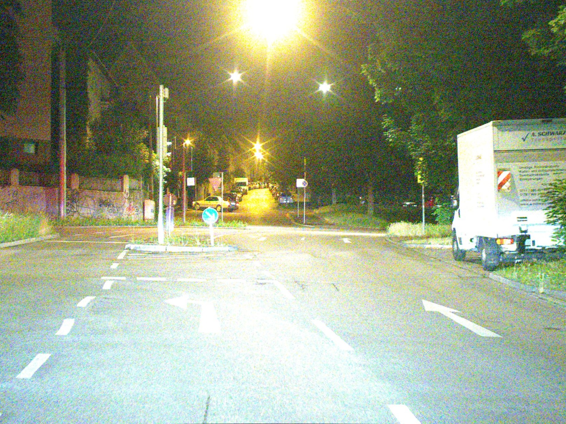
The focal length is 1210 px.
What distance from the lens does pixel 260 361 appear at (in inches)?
440

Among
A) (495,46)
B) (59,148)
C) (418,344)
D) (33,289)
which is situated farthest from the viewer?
(59,148)

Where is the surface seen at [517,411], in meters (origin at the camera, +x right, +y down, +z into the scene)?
(1.70, 1.44, 8.82)

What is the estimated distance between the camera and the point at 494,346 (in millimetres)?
12626

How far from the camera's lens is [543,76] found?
3580 cm

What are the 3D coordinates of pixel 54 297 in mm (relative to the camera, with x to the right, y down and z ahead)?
(-3298, 1226, 17465)

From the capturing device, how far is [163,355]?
11208 mm

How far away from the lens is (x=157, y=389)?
30.6ft

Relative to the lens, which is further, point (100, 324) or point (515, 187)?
point (515, 187)

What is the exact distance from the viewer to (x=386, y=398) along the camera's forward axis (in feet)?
30.6

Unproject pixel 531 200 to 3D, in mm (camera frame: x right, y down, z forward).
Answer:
(4836, -227, 23698)

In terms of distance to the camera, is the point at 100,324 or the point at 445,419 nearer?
the point at 445,419

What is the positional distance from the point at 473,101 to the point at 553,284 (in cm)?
1550

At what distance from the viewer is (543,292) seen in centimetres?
1972

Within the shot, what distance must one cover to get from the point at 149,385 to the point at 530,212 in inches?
604

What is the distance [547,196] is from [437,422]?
52.7ft

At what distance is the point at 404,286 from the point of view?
69.0 ft

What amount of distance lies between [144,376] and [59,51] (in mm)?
57181

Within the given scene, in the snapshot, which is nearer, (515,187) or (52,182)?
(515,187)

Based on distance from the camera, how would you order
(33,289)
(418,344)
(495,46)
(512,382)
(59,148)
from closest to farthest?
(512,382) → (418,344) → (33,289) → (495,46) → (59,148)

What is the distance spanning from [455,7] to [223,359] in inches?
996

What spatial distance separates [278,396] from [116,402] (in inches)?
49.2

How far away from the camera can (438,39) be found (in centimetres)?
3531
